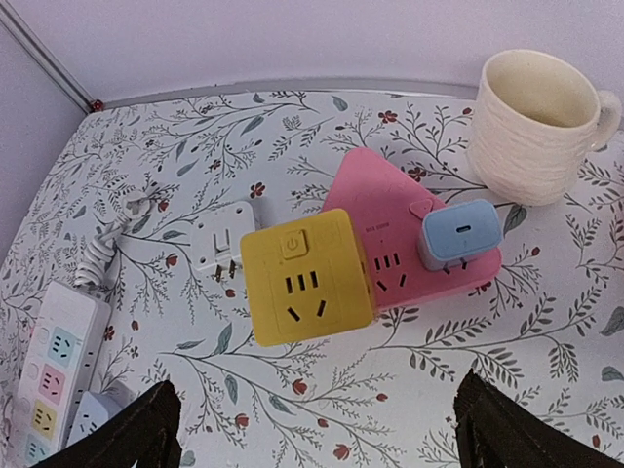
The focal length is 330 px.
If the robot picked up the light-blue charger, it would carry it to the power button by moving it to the left in the frame.
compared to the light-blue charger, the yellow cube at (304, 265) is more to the left in this shot.
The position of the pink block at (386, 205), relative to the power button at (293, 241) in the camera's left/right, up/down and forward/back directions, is 58 millimeters to the right, 22 millimeters up and 56 millimeters forward.
